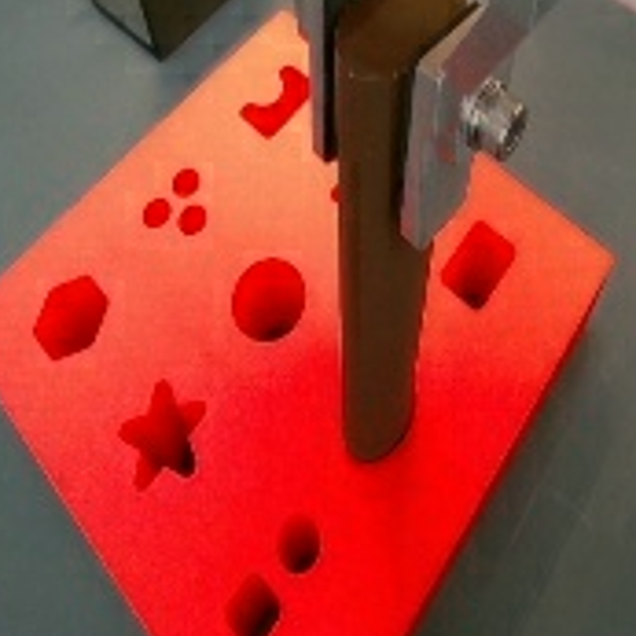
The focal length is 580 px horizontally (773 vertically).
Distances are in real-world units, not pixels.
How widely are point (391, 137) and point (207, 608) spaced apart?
0.162 metres

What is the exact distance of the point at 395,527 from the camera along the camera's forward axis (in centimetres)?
23.0

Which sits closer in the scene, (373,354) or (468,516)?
(373,354)

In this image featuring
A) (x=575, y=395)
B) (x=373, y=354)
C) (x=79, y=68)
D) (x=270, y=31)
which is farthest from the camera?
(x=79, y=68)

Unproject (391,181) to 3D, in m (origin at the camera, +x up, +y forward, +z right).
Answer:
(0.024, 0.132, 0.017)

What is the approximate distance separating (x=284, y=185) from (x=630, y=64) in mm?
263

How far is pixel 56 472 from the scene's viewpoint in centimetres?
25.1

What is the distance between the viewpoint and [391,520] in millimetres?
231

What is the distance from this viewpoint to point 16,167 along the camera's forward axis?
15.53 inches

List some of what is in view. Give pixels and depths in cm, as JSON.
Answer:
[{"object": "red block", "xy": [112, 417], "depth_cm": 25.9}]

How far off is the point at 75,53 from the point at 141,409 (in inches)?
10.83

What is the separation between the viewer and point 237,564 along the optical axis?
23.0 centimetres

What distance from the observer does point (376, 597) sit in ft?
0.724

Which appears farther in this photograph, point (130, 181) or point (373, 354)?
point (130, 181)

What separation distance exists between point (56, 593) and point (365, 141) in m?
0.241

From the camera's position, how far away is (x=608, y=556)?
0.863 ft

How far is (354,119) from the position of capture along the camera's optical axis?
121 mm

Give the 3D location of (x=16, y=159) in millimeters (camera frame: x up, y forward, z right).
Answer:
(81, 397, -204)
